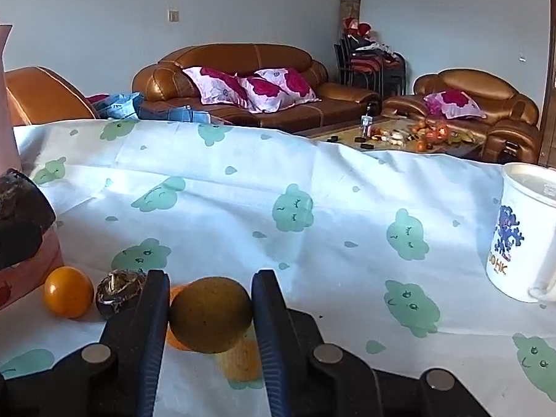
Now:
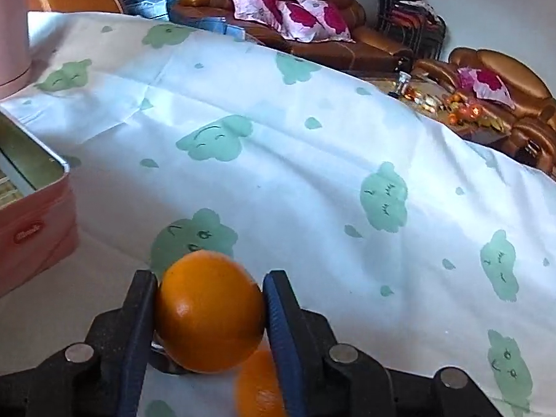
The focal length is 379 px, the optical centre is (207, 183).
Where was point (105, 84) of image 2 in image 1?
[78, 173]
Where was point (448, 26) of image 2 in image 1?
[406, 59]
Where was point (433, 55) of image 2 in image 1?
[399, 91]
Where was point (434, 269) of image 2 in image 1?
[335, 248]
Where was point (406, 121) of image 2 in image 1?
[302, 149]
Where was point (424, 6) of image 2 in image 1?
[379, 47]
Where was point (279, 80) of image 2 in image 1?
[202, 144]
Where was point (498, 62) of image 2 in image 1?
[460, 78]
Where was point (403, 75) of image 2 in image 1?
[365, 119]
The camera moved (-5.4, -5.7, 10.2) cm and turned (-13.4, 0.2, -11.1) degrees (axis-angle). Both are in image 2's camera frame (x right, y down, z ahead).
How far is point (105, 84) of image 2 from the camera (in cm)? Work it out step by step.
Match in image 1: (78, 173)
Lens distortion: too large to triangulate
Depth ≈ 34.6 cm
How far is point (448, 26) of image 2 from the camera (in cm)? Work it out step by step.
Match in image 1: (406, 59)
Lens distortion: too large to triangulate
Depth ≈ 326.3 cm
